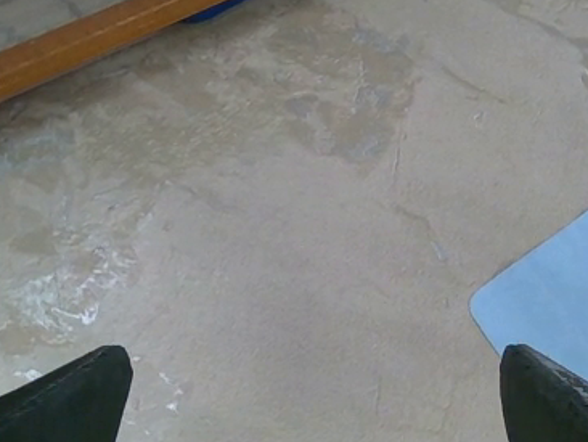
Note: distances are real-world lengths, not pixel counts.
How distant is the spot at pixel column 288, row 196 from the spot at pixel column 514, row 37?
Roughly 152 millimeters in a straight line.
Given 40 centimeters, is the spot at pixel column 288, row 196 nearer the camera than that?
Yes.
